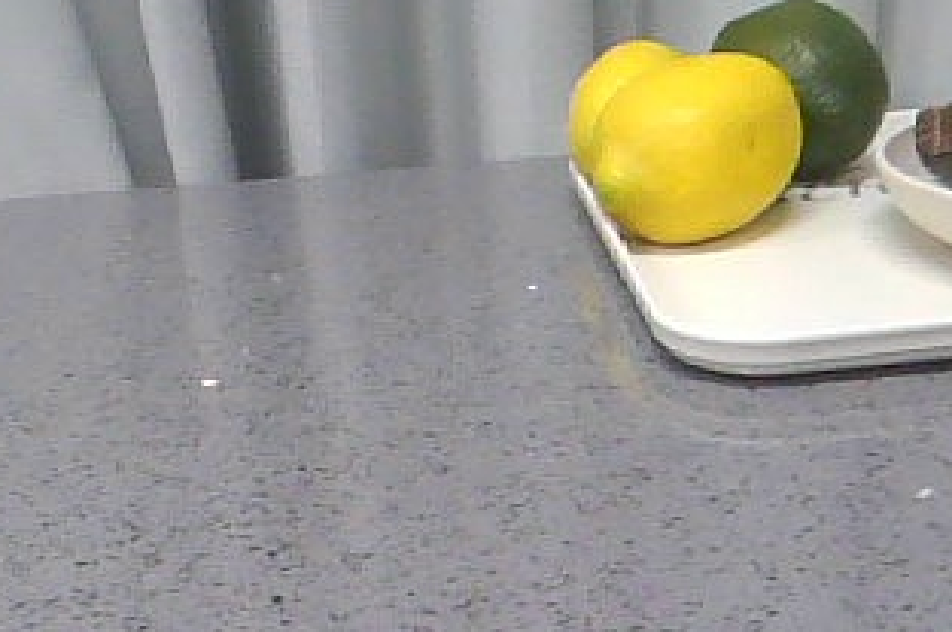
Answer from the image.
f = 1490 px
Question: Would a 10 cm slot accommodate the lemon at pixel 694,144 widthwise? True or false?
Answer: true

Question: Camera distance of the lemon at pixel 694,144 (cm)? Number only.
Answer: 49.5

